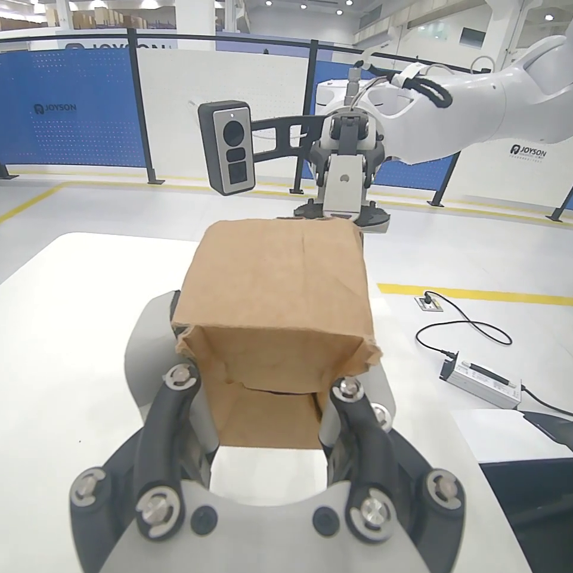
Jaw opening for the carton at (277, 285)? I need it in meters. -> 0.067
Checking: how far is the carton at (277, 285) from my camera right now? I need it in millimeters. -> 107
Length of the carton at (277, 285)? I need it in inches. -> 4.0
